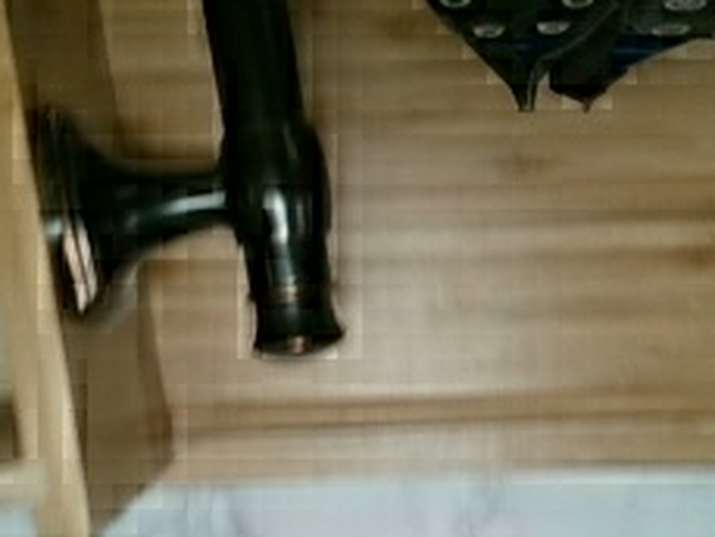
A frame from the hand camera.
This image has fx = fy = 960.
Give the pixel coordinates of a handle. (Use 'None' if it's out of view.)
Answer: (257, 110)
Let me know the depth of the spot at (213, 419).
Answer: 30.7 centimetres
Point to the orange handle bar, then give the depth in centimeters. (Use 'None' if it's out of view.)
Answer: None
